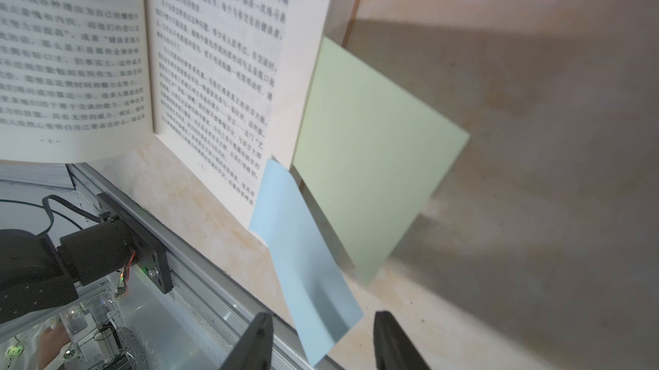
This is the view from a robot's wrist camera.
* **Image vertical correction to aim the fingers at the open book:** up
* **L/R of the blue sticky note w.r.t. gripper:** left
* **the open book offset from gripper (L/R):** left 5.5 cm
